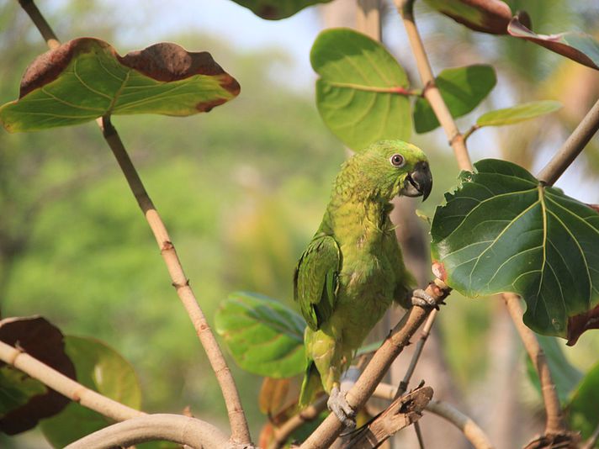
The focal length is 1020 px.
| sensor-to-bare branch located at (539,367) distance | 108.7 cm |
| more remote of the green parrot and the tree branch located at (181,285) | the green parrot |
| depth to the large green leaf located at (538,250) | 93.6 cm |
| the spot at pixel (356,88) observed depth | 129.7 cm |
